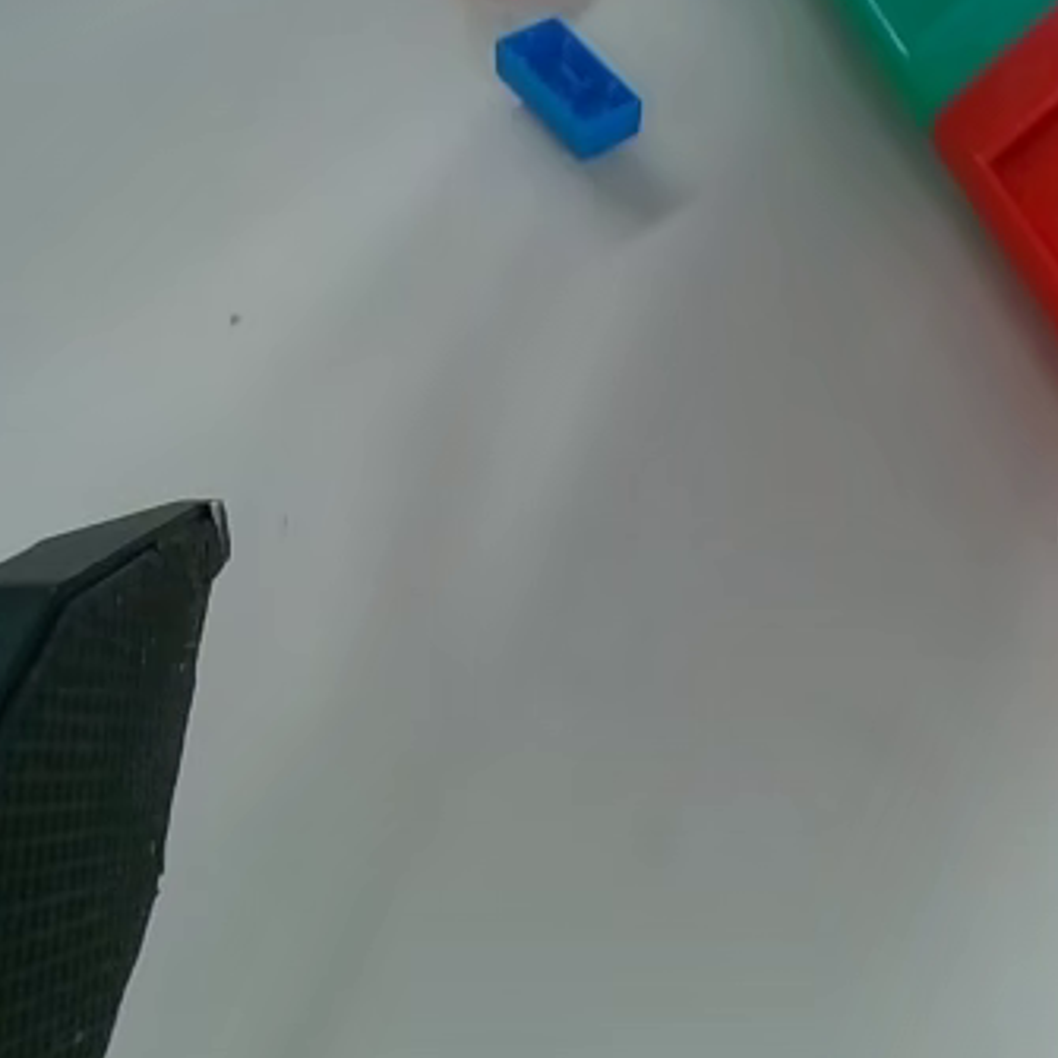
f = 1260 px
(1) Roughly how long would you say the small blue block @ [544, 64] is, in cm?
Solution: Roughly 3.1 cm.
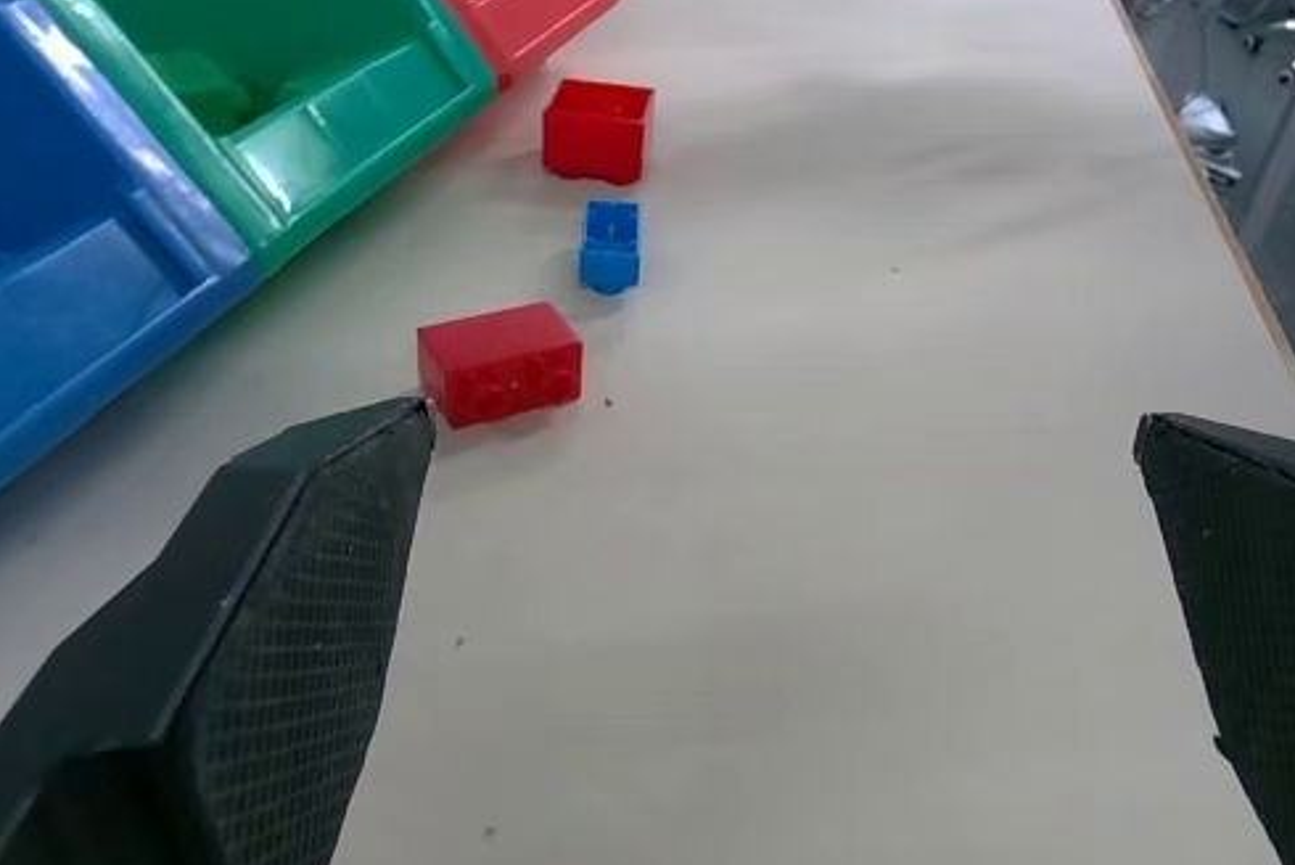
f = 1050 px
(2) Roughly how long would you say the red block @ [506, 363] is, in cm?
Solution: Roughly 3.6 cm.
